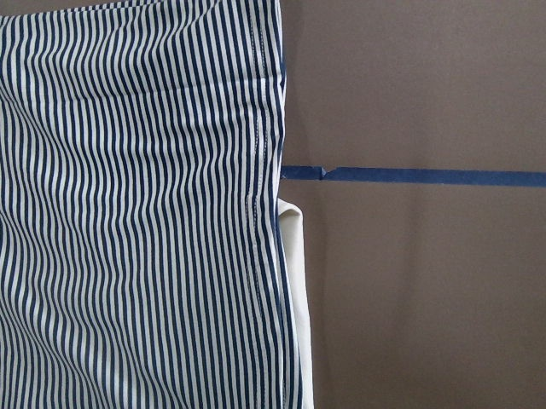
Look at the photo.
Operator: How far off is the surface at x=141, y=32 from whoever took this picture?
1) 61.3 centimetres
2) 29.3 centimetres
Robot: 2)
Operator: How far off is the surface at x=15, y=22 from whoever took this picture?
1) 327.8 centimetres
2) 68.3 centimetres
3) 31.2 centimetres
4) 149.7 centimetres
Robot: 3)
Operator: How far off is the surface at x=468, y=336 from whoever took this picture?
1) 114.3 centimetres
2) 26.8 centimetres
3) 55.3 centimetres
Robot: 2)
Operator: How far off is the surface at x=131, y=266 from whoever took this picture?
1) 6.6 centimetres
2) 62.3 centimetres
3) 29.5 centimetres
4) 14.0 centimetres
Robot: 3)
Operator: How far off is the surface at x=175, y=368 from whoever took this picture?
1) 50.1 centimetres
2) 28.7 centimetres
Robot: 2)
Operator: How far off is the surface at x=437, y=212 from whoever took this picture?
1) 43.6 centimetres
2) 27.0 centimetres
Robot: 2)
